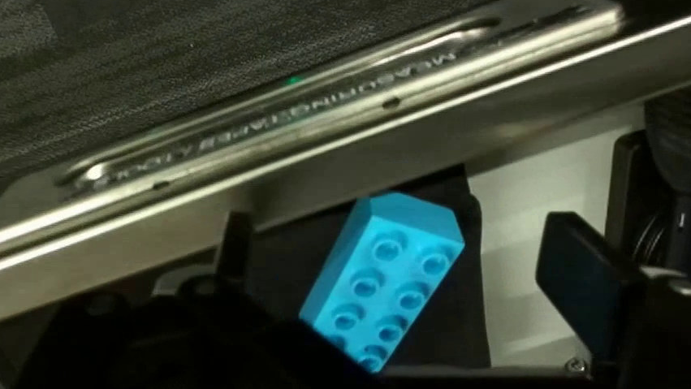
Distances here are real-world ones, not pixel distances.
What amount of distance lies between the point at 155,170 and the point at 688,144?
0.171 m

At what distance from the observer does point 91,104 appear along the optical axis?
1.003m

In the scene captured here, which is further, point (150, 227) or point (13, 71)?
point (13, 71)

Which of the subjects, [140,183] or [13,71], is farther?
[13,71]

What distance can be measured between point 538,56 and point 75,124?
1012 mm

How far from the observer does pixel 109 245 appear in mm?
148

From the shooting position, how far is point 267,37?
1.003 metres

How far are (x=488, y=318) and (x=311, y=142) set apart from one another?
0.611ft

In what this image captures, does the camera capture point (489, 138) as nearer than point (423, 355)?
Yes

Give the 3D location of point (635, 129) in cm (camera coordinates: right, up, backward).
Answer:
(11.3, 2.5, -24.5)

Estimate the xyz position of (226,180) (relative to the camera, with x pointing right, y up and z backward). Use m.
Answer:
(-0.030, 0.003, -0.147)

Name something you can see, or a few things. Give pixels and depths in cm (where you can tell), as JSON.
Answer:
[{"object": "blue block", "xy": [386, 282]}, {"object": "handle strip", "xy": [291, 119], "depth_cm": 15.4}, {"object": "drawer", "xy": [535, 119], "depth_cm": 14.9}]

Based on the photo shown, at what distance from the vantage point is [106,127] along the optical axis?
1.021 m

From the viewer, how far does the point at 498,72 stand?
0.148 m

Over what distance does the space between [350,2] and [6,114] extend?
62.0cm

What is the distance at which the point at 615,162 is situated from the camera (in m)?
0.244

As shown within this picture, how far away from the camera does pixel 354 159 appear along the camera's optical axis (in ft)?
0.486

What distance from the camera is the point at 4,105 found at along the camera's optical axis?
0.984m
